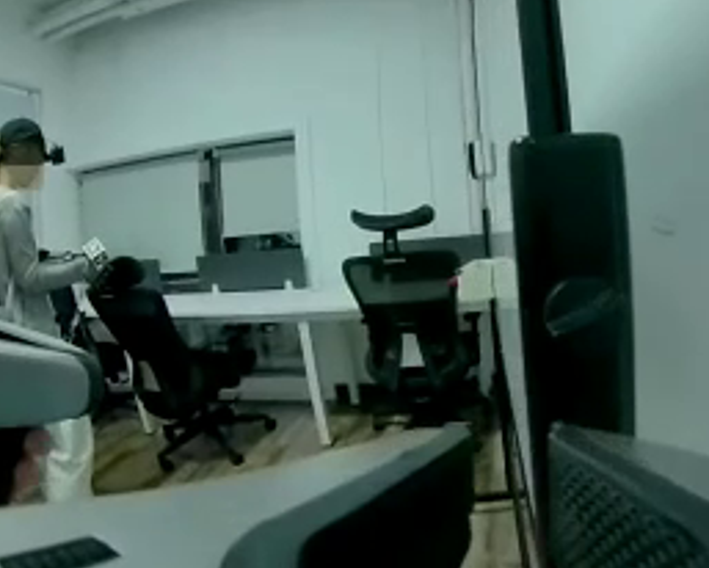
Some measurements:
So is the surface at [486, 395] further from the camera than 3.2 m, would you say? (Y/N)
N

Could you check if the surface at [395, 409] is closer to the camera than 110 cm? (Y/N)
N

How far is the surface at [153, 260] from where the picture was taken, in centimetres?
~329.7 cm

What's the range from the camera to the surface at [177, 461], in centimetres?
~233.8 cm

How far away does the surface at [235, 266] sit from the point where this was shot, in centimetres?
~292.0 cm

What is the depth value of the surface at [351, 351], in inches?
~111.6 in

